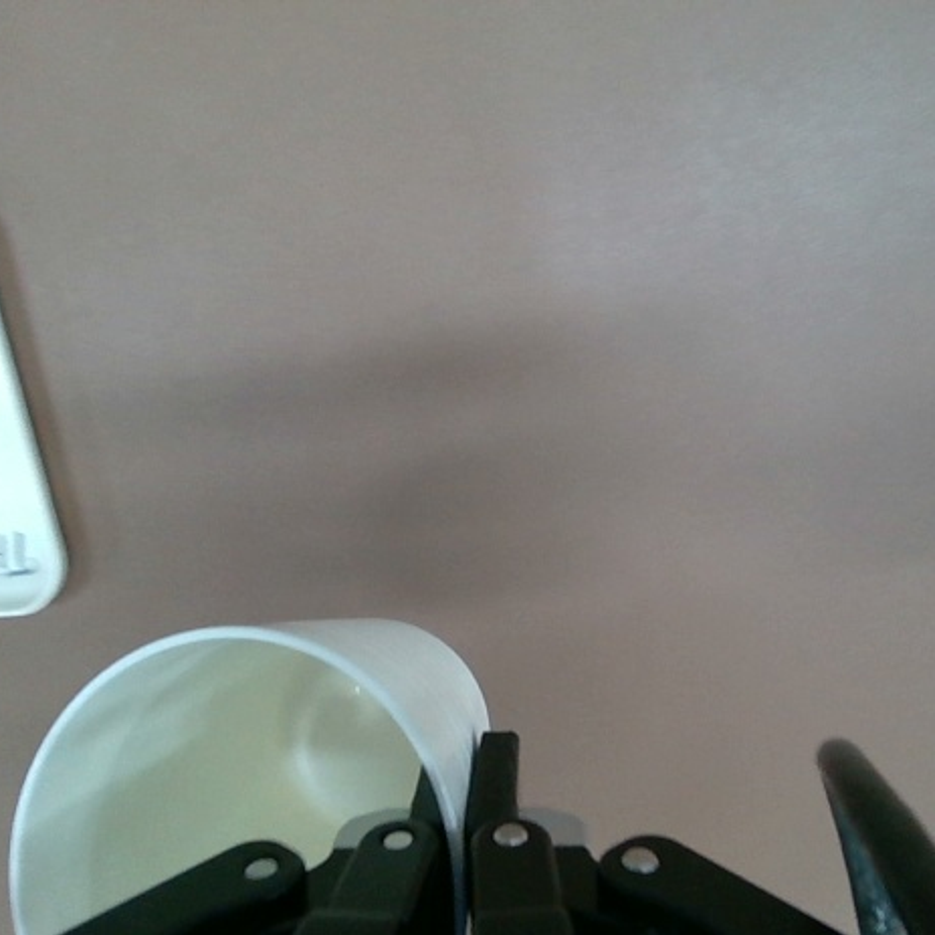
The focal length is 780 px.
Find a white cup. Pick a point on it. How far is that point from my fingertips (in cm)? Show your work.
Where the fingertips would meet: at (472, 772), depth ≈ 16.4 cm
White cup: at (229, 736), depth ≈ 18.6 cm
Forward = object depth − fingertip depth = 18.6 − 16.4 = 2.2 cm
Right of the fingertips ≈ -6.0 cm
Down from the fingertips ≈ 0.0 cm
Distance = √(forward² + right² + down²) = √(2.2² + (-6.0)² + 0.0²) = 6.4 cm
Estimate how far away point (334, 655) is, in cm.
14.1
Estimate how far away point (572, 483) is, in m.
0.375
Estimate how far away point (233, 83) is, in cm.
34.6
